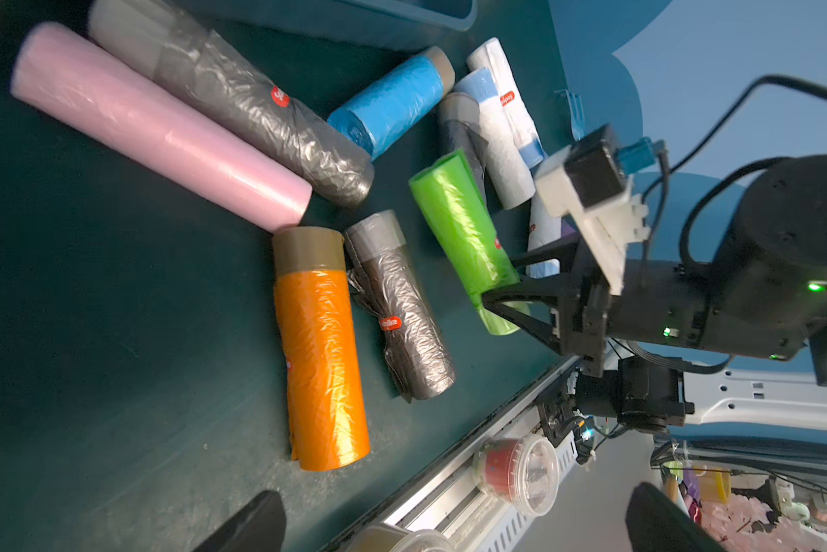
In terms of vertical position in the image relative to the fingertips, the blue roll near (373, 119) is further up.
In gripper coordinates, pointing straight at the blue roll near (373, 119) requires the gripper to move up.
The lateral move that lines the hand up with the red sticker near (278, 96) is 11.0 cm left.
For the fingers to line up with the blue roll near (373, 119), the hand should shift 6.2 cm left.
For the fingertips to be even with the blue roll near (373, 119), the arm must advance 23.1 cm.
